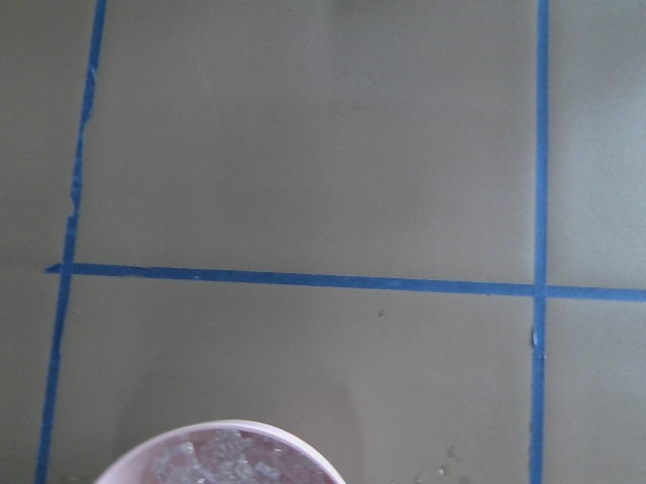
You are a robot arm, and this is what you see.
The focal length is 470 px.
Estimate how far from the lens point (x=2, y=251) is. Answer in a sentence.
Answer:
It's 40.5 cm away.
Estimate how far from the lens point (x=519, y=306) is. Answer in a sentence.
Answer:
It's 39.2 cm away.
Estimate how far from the lens point (x=597, y=350) is. Answer in a sentence.
Answer:
It's 38.7 cm away.
Estimate how far from the lens point (x=9, y=454) is. Answer in a sentence.
Answer:
It's 38.6 cm away.
Estimate how far from the lens point (x=538, y=403) is. Answer in a sentence.
Answer:
It's 38.3 cm away.
Estimate how far from the lens point (x=19, y=394) is. Answer in a sentence.
Answer:
It's 39.1 cm away.
camera to point (x=105, y=400) distance pls
Answer in a sentence.
Answer:
The camera is 39.0 cm from point (x=105, y=400).
